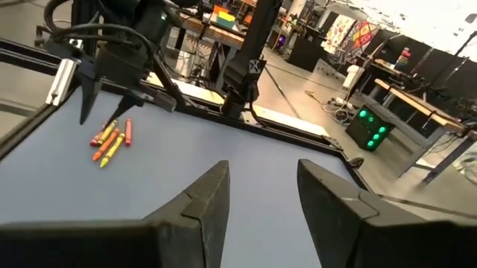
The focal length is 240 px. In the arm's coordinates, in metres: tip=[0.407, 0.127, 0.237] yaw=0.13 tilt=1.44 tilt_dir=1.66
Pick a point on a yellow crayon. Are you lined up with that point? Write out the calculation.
Yellow crayon: at (105, 160)
Where the gripper would land if lowered straight down: below the picture
Error right in the picture ≈ -0.153 m
Error up in the picture ≈ 0.223 m
Picture right, in the arm's axes = (cos(yaw), sin(yaw)) = (cos(0.13), sin(0.13)) = (0.992, 0.130)
Picture up, in the arm's axes = (-sin(yaw), cos(yaw)) = (-0.130, 0.992)
Move = error right * picture right + error up * picture up = -0.153 * (0.992, 0.130) + 0.223 * (-0.130, 0.992) = (-0.181, 0.201) m
Target = tip + move = (0.407, 0.127) + (-0.181, 0.201) = (0.226, 0.328) m
Distance to move = sqrt((-0.181)^2 + 0.201^2) = 0.270 m
Lined up (within 0.02 m)? 0.270 >= 0.02, so no
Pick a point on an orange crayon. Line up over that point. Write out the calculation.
Orange crayon: at (105, 145)
Where the gripper would land if lowered straight down: below the picture
Error right in the picture ≈ -0.169 m
Error up in the picture ≈ 0.256 m
Picture right, in the arm's axes = (cos(yaw), sin(yaw)) = (cos(0.13), sin(0.13)) = (0.992, 0.130)
Picture up, in the arm's axes = (-sin(yaw), cos(yaw)) = (-0.130, 0.992)
Move = error right * picture right + error up * picture up = -0.169 * (0.992, 0.130) + 0.256 * (-0.130, 0.992) = (-0.201, 0.232) m
Target = tip + move = (0.407, 0.127) + (-0.201, 0.232) = (0.206, 0.359) m
Distance to move = sqrt((-0.201)^2 + 0.232^2) = 0.307 m
Lined up already (within 0.02 m)? 0.307 >= 0.02, so no
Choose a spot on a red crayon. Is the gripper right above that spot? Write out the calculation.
Red crayon: at (128, 120)
Where the gripper would land if lowered straight down: below the picture
Error right in the picture ≈ -0.170 m
Error up in the picture ≈ 0.354 m
Picture right, in the arm's axes = (cos(yaw), sin(yaw)) = (cos(0.13), sin(0.13)) = (0.992, 0.130)
Picture up, in the arm's axes = (-sin(yaw), cos(yaw)) = (-0.130, 0.992)
Move = error right * picture right + error up * picture up = -0.170 * (0.992, 0.130) + 0.354 * (-0.130, 0.992) = (-0.215, 0.329) m
Target = tip + move = (0.407, 0.127) + (-0.215, 0.329) = (0.192, 0.456) m
Distance to move = sqrt((-0.215)^2 + 0.329^2) = 0.393 m
Lined up (within 0.02 m)? 0.393 >= 0.02, so no
